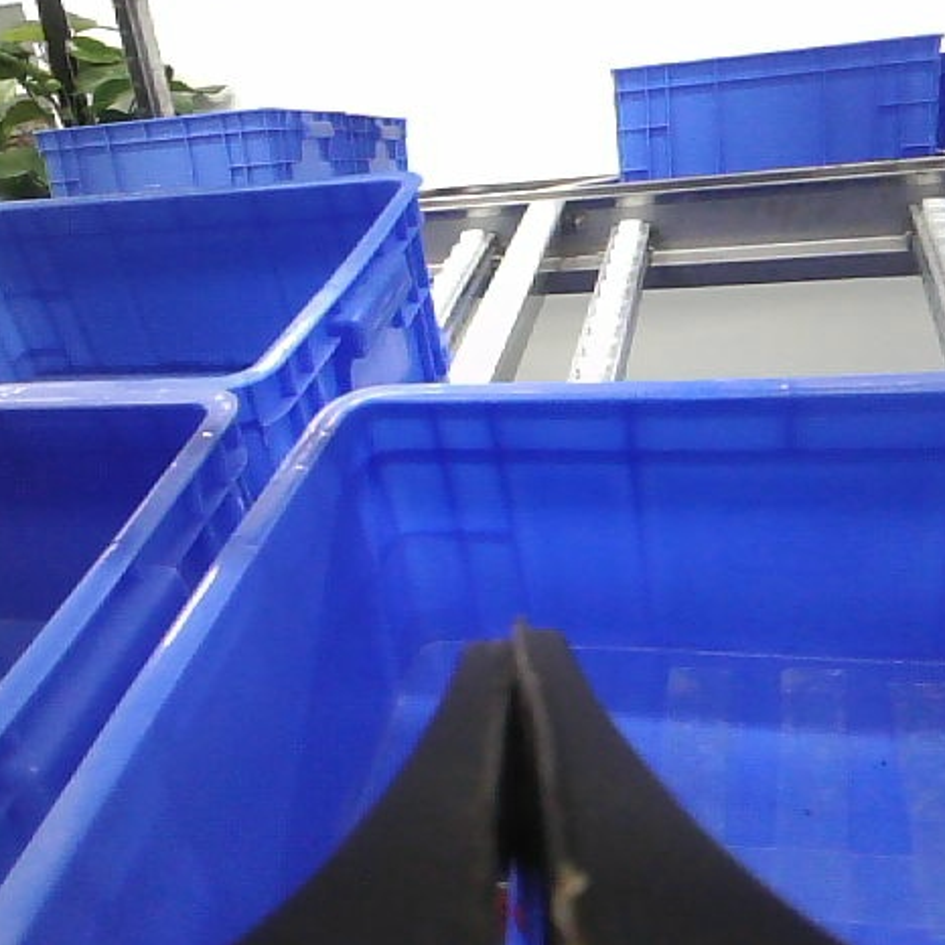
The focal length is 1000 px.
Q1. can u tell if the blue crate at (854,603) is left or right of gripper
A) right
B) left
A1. A

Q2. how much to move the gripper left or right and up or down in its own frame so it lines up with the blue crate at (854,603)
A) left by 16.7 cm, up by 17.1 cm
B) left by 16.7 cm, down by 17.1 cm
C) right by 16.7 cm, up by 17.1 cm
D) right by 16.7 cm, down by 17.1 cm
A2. D

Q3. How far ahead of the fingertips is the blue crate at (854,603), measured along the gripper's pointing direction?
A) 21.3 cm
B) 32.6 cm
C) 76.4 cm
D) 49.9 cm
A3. B

